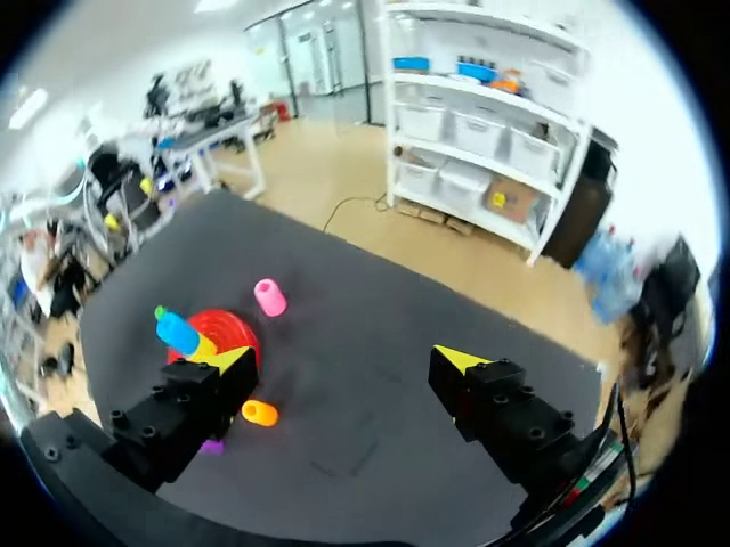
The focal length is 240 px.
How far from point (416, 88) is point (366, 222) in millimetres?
1052

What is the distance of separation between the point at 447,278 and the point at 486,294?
244 millimetres

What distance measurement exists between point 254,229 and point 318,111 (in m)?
3.94

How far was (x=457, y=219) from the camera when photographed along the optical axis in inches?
58.20

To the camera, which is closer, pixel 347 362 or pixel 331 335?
pixel 347 362

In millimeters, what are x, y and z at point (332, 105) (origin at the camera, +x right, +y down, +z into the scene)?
(-304, -2646, 3321)

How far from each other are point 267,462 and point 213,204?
0.69 metres

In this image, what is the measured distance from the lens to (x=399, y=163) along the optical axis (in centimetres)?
142.4

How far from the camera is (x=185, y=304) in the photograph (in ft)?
1.33

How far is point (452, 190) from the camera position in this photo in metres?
1.32

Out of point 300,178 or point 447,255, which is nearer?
point 447,255

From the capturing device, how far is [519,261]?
4.253 ft

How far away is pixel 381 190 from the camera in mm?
1851

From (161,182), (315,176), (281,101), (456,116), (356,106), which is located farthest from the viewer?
(281,101)

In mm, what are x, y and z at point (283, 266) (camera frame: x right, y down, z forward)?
(-131, 0, 456)

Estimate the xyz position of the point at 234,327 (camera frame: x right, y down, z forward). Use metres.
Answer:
(-0.186, 0.098, 0.345)

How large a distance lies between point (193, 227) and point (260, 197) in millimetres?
1509

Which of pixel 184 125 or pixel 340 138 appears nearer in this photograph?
pixel 184 125

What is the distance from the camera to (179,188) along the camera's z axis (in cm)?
227.3

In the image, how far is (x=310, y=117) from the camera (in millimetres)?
3614

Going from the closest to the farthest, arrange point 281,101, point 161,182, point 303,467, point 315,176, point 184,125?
point 303,467
point 184,125
point 315,176
point 161,182
point 281,101

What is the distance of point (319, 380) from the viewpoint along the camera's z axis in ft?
1.02

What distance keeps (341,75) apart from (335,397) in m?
4.11
